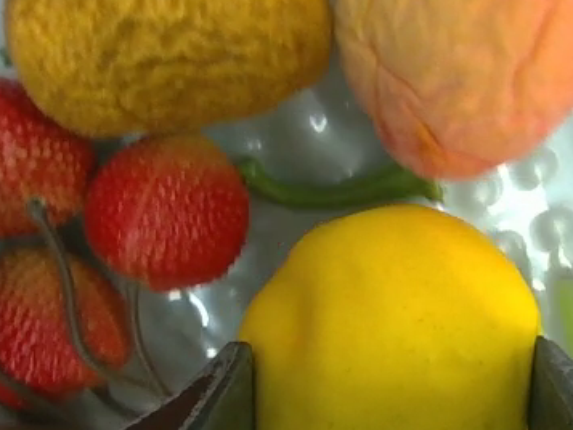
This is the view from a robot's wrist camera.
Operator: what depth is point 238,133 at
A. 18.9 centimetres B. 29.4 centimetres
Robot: A.
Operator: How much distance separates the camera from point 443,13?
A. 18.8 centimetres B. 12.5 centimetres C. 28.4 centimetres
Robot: B.
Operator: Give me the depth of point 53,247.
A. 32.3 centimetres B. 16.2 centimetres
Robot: B.
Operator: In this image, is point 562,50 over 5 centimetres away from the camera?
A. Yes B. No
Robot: A.
